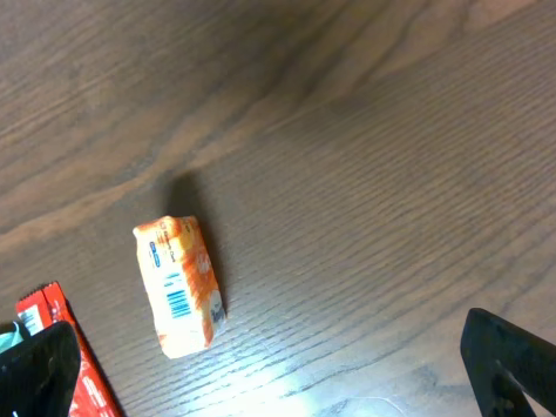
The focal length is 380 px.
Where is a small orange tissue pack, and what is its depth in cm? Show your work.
Location: (180, 281)
Endpoints: (163, 217), (198, 350)
Size in the image = √((198 − 163)² + (350 − 217)²) = 138 px
True size ≈ 7.4 cm
Depth = focal length × true size / size in the image = 380 × 7.4 / 138 = 20.4 cm
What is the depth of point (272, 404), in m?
0.250
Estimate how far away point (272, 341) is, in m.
0.251
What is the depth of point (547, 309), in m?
0.237
